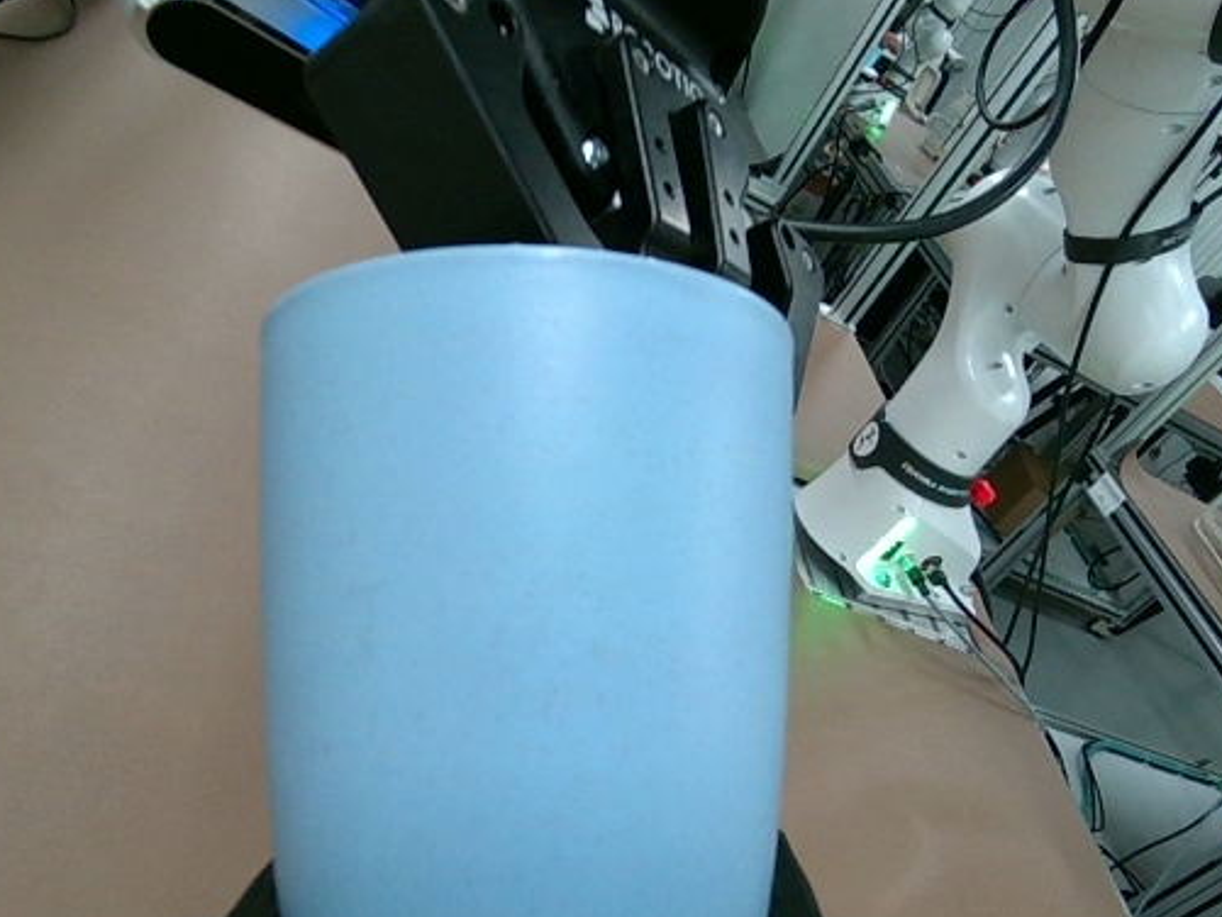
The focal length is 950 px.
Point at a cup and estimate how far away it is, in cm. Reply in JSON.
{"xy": [523, 647], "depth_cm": 10.2}
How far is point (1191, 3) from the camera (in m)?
0.587
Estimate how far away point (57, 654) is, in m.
0.512
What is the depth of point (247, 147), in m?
1.060
